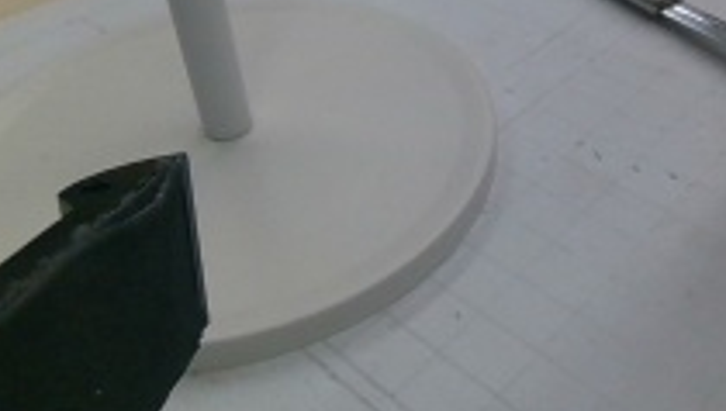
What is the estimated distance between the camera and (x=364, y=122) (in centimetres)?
30.1

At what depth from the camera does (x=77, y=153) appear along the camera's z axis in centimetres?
30.5

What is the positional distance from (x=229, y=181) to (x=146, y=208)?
0.670 ft

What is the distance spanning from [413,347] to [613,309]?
2.56 inches

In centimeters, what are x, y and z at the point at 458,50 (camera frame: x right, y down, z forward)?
(4.3, -7.0, 33.2)

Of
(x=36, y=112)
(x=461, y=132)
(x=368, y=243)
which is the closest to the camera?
(x=368, y=243)

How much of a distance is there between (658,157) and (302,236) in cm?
14.1

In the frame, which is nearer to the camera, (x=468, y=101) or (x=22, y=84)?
(x=468, y=101)

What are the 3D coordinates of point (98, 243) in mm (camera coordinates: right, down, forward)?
(-24, 3, 74)

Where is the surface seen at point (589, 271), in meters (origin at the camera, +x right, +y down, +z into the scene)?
(0.077, 0.022, 0.248)

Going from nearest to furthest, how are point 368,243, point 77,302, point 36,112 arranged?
point 77,302 → point 368,243 → point 36,112

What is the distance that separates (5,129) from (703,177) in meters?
0.274

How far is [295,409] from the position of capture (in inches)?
8.90

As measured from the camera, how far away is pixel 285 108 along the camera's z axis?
1.025ft

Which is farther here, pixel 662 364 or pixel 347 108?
pixel 347 108

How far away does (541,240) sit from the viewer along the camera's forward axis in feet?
0.851

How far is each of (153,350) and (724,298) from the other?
20.3 cm

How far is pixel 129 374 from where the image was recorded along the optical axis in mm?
80

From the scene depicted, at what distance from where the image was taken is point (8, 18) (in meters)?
0.415

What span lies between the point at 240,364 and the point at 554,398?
0.094m

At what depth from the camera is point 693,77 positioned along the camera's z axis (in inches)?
12.50

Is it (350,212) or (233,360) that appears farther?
(350,212)

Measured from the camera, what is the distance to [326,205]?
0.886 ft
